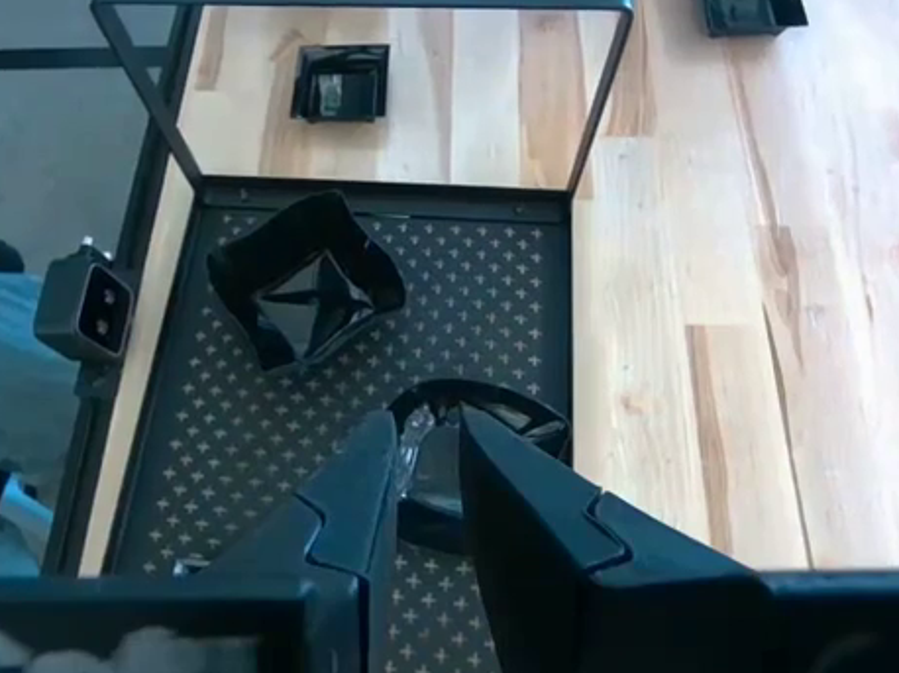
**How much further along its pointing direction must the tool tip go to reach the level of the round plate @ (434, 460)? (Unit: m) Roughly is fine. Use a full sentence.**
Along where the gripper points, the separation between its tips and the round plate @ (434, 460) is 0.18 metres.

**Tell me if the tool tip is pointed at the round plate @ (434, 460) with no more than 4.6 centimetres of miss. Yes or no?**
No

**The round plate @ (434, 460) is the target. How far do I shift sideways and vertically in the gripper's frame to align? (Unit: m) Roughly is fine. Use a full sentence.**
It's 0.02 metres to the right and 0.11 metres down in the gripper's frame.

